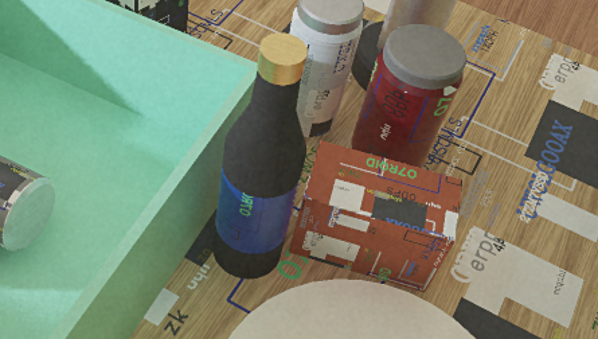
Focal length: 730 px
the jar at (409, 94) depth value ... 624 mm
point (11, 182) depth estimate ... 556 mm
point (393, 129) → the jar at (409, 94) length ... 45 mm
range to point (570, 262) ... 681 mm
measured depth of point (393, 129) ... 659 mm
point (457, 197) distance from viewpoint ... 601 mm
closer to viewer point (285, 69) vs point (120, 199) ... Point (285, 69)
